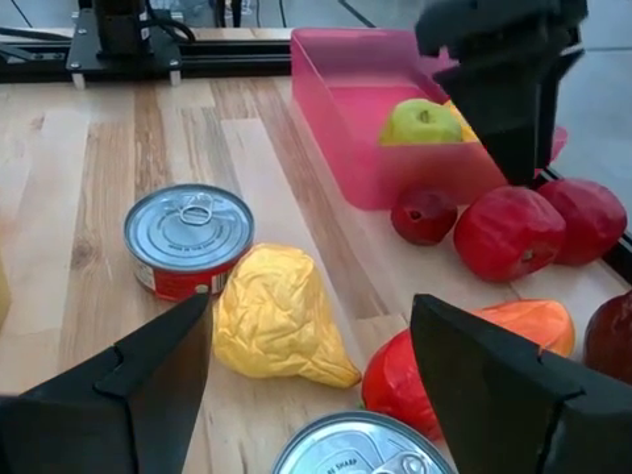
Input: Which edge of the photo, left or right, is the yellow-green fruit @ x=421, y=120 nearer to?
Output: right
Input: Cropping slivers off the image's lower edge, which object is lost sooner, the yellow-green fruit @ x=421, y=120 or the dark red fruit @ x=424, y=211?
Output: the dark red fruit
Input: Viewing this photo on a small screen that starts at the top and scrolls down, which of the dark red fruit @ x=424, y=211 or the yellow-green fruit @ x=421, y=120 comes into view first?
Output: the yellow-green fruit
